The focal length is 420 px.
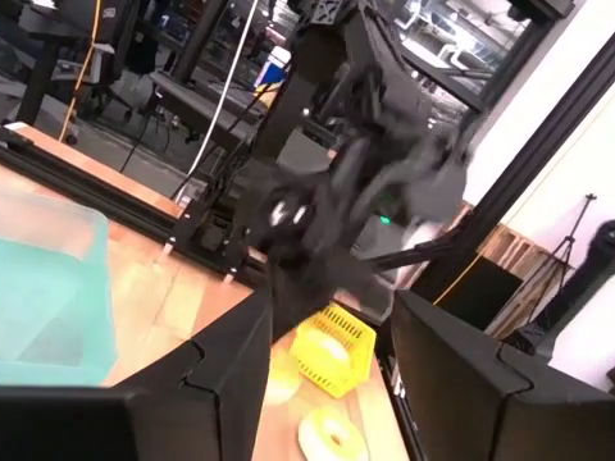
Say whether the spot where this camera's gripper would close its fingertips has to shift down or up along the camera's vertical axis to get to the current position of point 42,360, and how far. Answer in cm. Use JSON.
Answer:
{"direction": "down", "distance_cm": 10.0}

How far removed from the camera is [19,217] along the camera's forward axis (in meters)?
0.47

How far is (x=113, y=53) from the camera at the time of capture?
258.5cm

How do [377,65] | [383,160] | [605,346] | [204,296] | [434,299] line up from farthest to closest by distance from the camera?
[605,346]
[434,299]
[204,296]
[377,65]
[383,160]

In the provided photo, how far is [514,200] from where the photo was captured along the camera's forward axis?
26.28 inches

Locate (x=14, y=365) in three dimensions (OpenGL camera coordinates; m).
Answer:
(-0.206, -0.095, -0.280)

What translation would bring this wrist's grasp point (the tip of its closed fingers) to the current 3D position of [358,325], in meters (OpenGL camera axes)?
(0.076, -0.137, -0.574)

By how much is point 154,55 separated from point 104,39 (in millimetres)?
876

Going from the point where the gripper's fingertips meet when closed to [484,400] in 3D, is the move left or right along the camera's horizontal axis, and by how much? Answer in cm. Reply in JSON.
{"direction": "right", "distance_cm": 2.1}

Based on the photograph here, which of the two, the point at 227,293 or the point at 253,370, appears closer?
the point at 253,370

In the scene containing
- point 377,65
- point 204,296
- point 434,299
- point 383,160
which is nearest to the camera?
point 383,160

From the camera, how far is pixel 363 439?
53.2 centimetres

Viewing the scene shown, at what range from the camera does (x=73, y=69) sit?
2424 millimetres

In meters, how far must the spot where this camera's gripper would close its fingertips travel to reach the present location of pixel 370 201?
0.25

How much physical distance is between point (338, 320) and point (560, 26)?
3.57 meters

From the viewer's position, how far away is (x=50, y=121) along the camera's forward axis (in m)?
2.54

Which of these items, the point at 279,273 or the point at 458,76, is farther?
the point at 458,76

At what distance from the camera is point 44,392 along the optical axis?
35 millimetres

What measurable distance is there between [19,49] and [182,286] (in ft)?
9.96

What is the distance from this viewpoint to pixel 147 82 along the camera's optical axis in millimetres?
3376

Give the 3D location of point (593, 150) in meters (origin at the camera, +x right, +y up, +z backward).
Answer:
(2.102, 0.588, -3.109)

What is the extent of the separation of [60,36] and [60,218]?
164.0 centimetres

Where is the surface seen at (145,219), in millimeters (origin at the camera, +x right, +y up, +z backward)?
(-264, 18, -664)

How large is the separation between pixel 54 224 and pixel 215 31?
2.649 feet

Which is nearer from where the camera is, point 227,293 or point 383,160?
point 383,160

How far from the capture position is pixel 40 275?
1.496 feet

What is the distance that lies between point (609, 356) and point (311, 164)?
2951 millimetres
